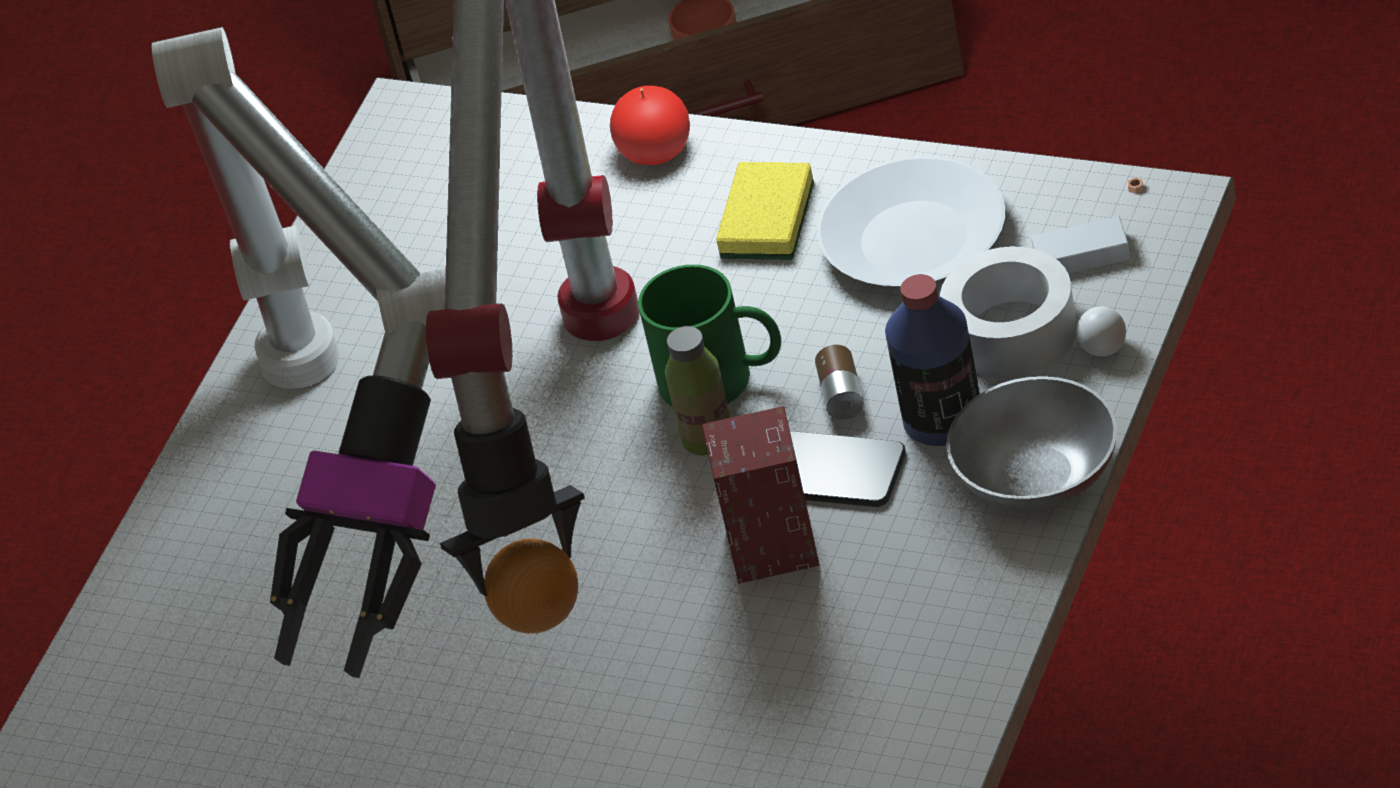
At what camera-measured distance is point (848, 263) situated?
4.552m

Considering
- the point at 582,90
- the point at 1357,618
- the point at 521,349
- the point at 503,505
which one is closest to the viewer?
the point at 503,505

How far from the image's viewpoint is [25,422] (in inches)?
220.79

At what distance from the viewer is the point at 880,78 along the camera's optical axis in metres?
5.718

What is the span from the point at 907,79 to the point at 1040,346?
1.345 m

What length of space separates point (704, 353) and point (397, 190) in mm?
492

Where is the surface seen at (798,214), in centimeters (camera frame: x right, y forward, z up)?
(8.8, 460.5, 16.0)

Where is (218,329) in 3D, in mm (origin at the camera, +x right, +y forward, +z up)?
(-528, 5663, 71)

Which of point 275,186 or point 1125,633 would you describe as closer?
point 275,186

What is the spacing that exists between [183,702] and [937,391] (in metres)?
0.685

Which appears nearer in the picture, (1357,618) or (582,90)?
(1357,618)

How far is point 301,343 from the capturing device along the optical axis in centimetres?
455.9

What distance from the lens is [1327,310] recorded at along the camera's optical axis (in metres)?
5.394

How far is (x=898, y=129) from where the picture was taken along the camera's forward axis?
5.711 metres

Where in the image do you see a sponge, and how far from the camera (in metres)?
(765, 210), 4.607 metres

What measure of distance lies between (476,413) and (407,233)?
75.9 centimetres

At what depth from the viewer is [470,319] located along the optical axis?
3.941 meters

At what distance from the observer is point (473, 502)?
13.091 ft
